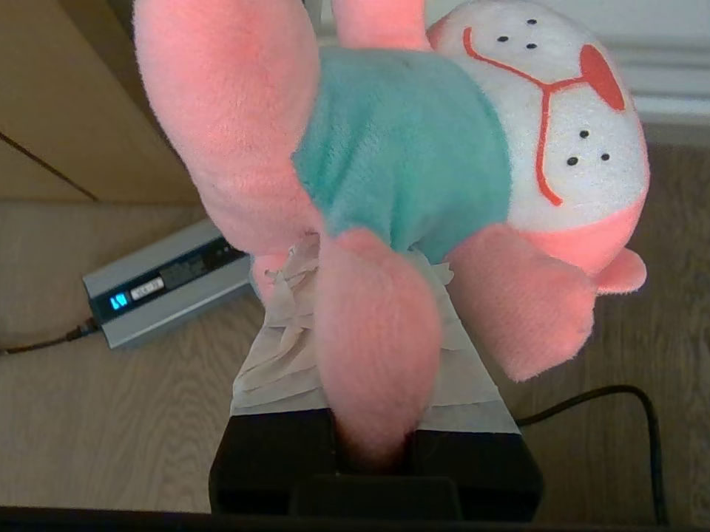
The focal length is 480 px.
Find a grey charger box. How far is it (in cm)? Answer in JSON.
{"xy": [183, 274], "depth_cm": 62.3}
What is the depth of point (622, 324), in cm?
64.7
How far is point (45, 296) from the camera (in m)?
0.678
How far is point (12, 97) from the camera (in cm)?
40.0
